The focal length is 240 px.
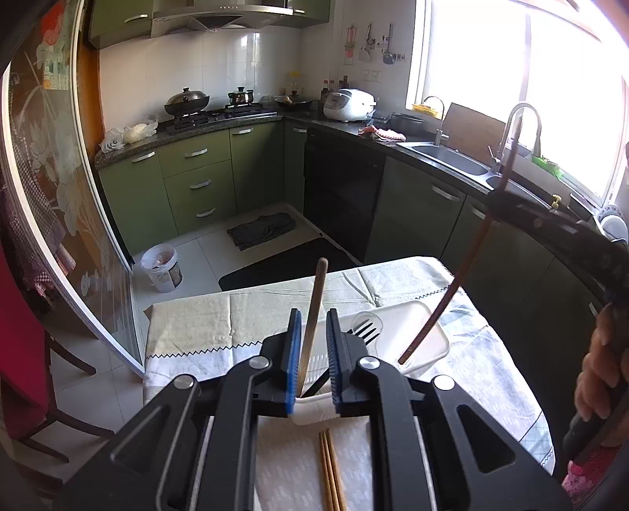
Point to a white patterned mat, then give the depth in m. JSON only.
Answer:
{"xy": [298, 463], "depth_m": 0.208}

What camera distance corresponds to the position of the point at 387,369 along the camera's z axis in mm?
74

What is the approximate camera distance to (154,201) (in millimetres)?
1250

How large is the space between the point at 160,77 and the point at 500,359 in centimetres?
222.9

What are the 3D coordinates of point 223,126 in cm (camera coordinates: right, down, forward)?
(-54.5, -79.9, 124.5)

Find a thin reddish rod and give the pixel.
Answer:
(464, 267)

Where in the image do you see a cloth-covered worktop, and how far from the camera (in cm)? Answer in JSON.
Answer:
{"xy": [196, 326], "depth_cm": 34.6}

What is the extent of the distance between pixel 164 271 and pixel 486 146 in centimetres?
185.6

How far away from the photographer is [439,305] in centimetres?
14.6

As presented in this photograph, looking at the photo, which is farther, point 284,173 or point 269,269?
point 284,173

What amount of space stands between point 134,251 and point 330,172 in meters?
1.400

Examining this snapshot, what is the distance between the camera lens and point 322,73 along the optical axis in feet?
5.079

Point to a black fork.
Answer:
[363, 332]

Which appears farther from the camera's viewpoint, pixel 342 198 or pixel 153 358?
pixel 342 198

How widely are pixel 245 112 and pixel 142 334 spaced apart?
1.557 metres

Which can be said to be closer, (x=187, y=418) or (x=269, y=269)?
(x=187, y=418)

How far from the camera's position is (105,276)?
2.664ft

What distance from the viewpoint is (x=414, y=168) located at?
86.2cm

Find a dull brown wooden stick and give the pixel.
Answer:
[312,322]

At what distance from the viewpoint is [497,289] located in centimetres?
71.6

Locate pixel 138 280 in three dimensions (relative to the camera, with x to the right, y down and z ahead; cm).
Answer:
(-113.5, 15.1, 128.2)

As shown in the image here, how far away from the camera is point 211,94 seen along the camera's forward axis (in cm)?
145.9
